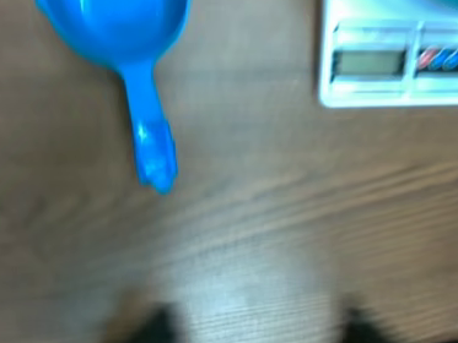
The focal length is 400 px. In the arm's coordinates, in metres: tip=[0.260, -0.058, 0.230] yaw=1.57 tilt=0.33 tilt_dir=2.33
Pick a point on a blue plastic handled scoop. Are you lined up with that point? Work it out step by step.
Blue plastic handled scoop: pixel (114, 4)
Where the gripper would land: (192, 159)
Error right in the picture ≈ -0.051 m
Error up in the picture ≈ 0.113 m
Picture right, in the arm's axes = (cos(yaw), sin(yaw)) = (cos(1.57), sin(1.57)) = (0.001, 1.000)
Picture up, in the arm's axes = (-sin(yaw), cos(yaw)) = (-1.000, 0.001)
Move = error right * picture right + error up * picture up = -0.051 * (0.001, 1.000) + 0.113 * (-1.000, 0.001) = (-0.113, -0.051) m
Goal = tip + move = (0.260, -0.058) + (-0.113, -0.051) = (0.147, -0.109) m
Length of the move = sqrt((-0.113)^2 + (-0.051)^2) = 0.124 m
Lined up (within 0.02 m)? 0.124 >= 0.02, so no
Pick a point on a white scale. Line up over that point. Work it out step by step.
White scale: pixel (407, 47)
Where the gripper would land: (192, 159)
Error right in the picture ≈ 0.172 m
Error up in the picture ≈ 0.091 m
Picture right, in the arm's axes = (cos(yaw), sin(yaw)) = (cos(1.57), sin(1.57)) = (0.001, 1.000)
Picture up, in the arm's axes = (-sin(yaw), cos(yaw)) = (-1.000, 0.001)
Move = error right * picture right + error up * picture up = 0.172 * (0.001, 1.000) + 0.091 * (-1.000, 0.001) = (-0.091, 0.172) m
Goal = tip + move = (0.260, -0.058) + (-0.091, 0.172) = (0.169, 0.114) m
Length of the move = sqrt((-0.091)^2 + 0.172^2) = 0.195 m
Lined up already (within 0.02 m)? 0.195 >= 0.02, so no
